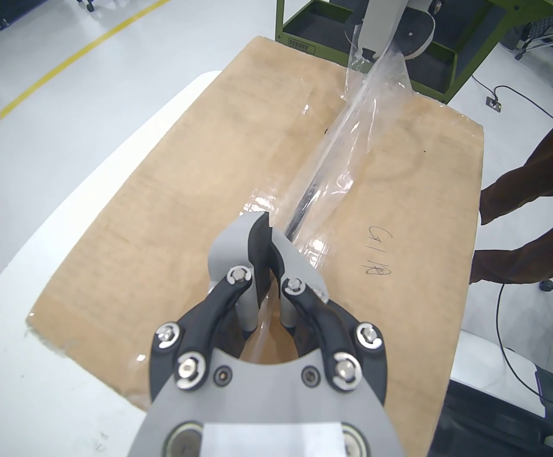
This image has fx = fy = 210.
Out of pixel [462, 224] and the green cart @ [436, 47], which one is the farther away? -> green cart @ [436, 47]
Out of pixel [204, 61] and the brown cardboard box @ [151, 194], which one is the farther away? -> pixel [204, 61]
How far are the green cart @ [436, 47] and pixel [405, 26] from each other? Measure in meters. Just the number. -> 1.088
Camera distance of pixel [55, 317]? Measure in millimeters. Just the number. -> 113
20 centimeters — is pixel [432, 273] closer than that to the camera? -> yep
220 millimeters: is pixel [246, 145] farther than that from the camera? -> nope
